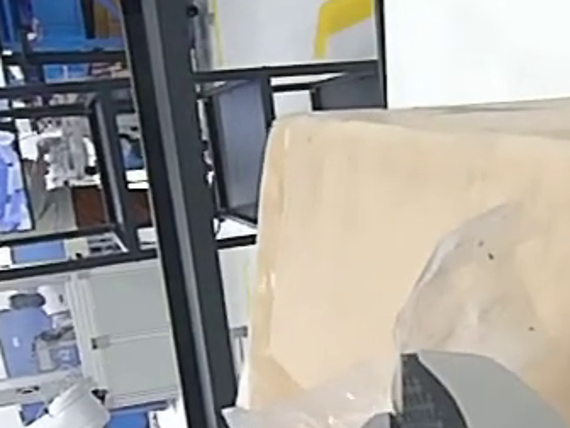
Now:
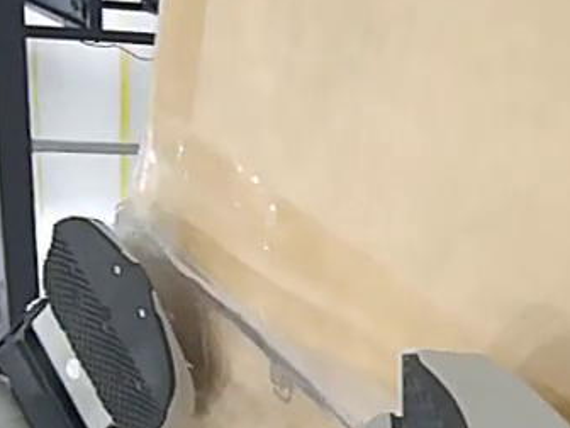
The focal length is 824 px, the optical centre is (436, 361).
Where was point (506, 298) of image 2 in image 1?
hidden
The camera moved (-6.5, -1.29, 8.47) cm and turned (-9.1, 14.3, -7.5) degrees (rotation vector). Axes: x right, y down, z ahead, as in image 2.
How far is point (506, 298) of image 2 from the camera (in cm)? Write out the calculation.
Match in image 1: hidden, so can't triangulate
Depth ≈ 11.7 cm
